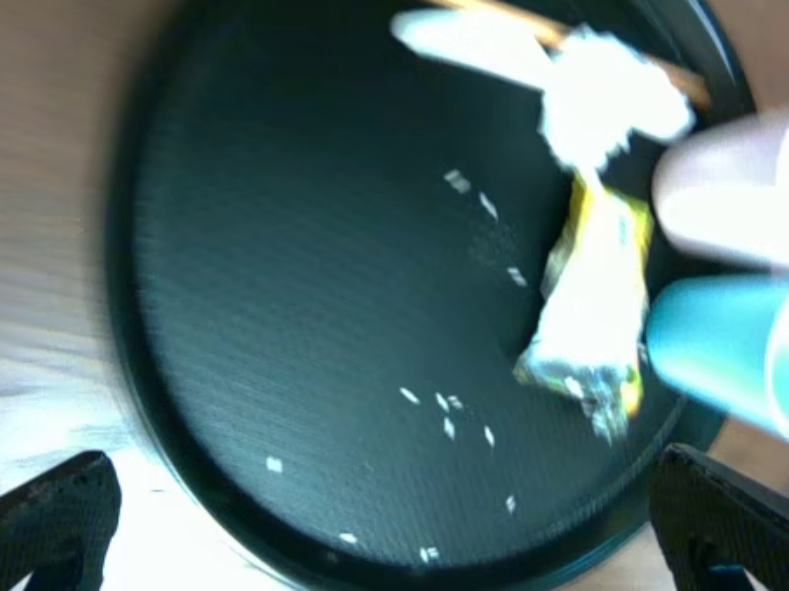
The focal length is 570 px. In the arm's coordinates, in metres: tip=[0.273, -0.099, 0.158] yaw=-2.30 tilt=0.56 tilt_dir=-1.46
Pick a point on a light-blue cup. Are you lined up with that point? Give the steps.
Light-blue cup: pixel (762, 340)
Spot straight below the gripper: (239, 336)
Error right in the image ≈ 0.219 m
Error up in the image ≈ -0.002 m
Image right, in the arm's axes = (cos(yaw), sin(yaw)) = (cos(-2.30), sin(-2.30)) = (-0.666, -0.746)
Image up, in the arm's axes = (-sin(yaw), cos(yaw)) = (0.746, -0.666)
Move = error right × image right + error up × image up = 0.219 × (-0.666, -0.746) + (-0.002) × (0.746, -0.666) = (-0.147, -0.162) m
New position = tip + move = (0.273, -0.099) + (-0.147, -0.162) = (0.126, -0.261) m
Length of the move = √((-0.147)² + (-0.162)²) = 0.219 m
Lined up (within 0.02 m)? 0.219 ≥ 0.02, so no
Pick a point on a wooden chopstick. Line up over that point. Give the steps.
Wooden chopstick: pixel (549, 32)
Spot straight below the gripper: (239, 336)
Error right in the image ≈ 0.151 m
Error up in the image ≈ 0.148 m
Image right, in the arm's axes = (cos(yaw), sin(yaw)) = (cos(-2.30), sin(-2.30)) = (-0.666, -0.746)
Image up, in the arm's axes = (-sin(yaw), cos(yaw)) = (0.746, -0.666)
Move = error right × image right + error up × image up = 0.151 × (-0.666, -0.746) + 0.148 × (0.746, -0.666) = (0.010, -0.211) m
New position = tip + move = (0.273, -0.099) + (0.010, -0.211) = (0.283, -0.310) m
Length of the move = √(0.010² + (-0.211)²) = 0.211 m
Lined up already (within 0.02 m)? 0.211 ≥ 0.02, so no
